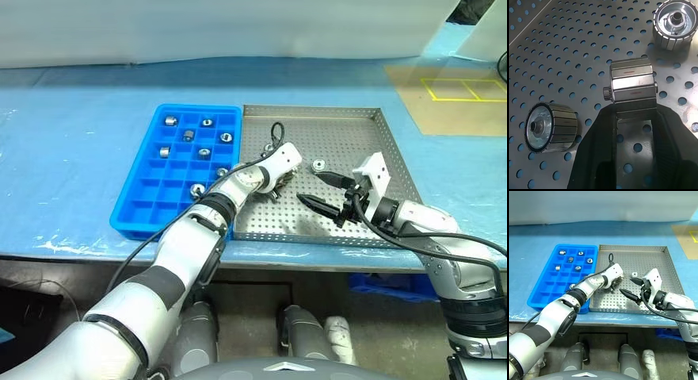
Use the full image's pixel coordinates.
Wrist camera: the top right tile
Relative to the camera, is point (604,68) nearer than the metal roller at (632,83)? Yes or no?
no
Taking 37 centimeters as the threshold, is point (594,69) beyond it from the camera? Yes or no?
no
